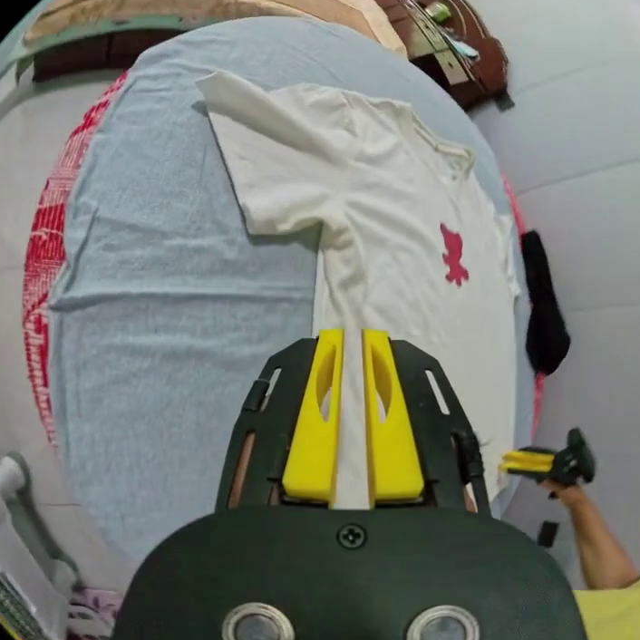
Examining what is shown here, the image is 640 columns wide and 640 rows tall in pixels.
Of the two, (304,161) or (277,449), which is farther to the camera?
(304,161)

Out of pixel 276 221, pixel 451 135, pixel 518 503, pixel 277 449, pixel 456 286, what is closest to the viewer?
pixel 277 449

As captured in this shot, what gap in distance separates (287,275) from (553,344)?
91.2 centimetres

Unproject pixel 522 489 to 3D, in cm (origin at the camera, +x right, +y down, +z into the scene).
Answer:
(101.4, 85.7, 84.8)

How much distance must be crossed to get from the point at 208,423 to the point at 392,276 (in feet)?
0.903

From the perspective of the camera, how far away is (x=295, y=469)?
0.064 metres

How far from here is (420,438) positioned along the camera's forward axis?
0.223 feet

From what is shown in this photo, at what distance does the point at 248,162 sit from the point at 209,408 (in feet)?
0.798

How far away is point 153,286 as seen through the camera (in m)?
0.187

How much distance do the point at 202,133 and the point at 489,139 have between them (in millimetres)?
1531

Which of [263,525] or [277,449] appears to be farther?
[277,449]

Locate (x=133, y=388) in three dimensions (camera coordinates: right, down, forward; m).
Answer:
(-0.149, 0.050, 0.169)

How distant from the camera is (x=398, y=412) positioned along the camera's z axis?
3.05 inches

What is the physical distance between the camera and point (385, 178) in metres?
0.349

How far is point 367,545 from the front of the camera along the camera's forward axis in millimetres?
40

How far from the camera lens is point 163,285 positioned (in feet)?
0.629

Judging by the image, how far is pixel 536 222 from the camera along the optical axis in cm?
89.0

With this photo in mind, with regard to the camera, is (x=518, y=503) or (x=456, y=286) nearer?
(x=456, y=286)

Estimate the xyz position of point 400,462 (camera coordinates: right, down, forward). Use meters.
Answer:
(0.022, 0.040, 0.063)

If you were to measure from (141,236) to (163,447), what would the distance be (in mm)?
173

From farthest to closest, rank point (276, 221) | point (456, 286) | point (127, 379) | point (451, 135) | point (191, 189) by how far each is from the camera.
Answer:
1. point (451, 135)
2. point (456, 286)
3. point (276, 221)
4. point (191, 189)
5. point (127, 379)

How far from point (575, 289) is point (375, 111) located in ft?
3.648

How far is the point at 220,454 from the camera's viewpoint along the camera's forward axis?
19.7 cm
